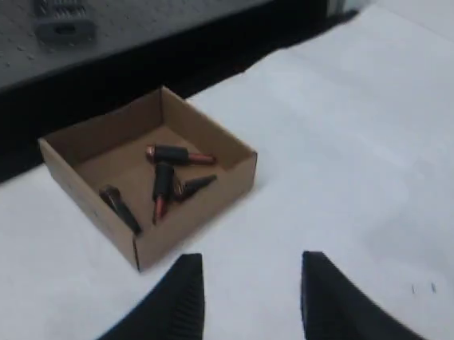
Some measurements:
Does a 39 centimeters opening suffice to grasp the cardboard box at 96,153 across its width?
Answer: yes
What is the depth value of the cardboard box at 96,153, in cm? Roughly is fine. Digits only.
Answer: 43
